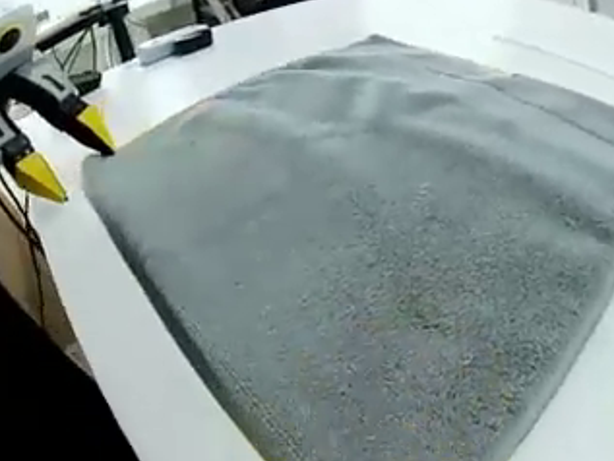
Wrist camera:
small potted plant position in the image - Not found
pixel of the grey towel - x=376, y=190
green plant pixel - No green plant in view
